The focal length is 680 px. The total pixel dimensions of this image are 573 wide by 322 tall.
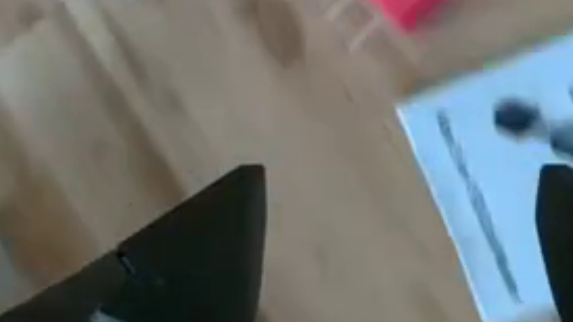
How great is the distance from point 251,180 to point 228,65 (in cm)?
16.5

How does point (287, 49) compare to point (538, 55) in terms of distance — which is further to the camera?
point (287, 49)

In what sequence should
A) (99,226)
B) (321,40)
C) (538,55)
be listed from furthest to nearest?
(99,226), (321,40), (538,55)

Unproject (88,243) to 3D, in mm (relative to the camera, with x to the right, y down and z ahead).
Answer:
(-78, 32, 283)

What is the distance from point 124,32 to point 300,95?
75mm

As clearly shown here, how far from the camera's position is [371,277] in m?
0.256

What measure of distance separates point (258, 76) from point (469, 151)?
85 mm

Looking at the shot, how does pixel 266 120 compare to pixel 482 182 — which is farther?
pixel 266 120

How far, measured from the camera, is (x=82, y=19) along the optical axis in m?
0.274

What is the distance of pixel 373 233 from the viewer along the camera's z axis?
0.834 ft

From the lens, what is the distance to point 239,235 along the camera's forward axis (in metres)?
0.090

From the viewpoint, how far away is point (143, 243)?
0.263ft

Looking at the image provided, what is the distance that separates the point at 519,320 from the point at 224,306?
7.37 inches

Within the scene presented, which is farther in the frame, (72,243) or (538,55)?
(72,243)

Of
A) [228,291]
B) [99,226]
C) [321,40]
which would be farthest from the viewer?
[99,226]

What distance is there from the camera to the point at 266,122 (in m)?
0.260

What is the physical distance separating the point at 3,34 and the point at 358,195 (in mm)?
158

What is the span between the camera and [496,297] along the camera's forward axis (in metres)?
0.230

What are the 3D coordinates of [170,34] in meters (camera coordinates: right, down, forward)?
(-0.045, -0.049, 0.265)

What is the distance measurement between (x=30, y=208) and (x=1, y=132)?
0.033 m

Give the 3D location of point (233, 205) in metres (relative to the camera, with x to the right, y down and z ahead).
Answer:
(-0.007, 0.006, 0.091)

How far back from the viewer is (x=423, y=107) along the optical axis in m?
0.227

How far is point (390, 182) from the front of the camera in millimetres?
251
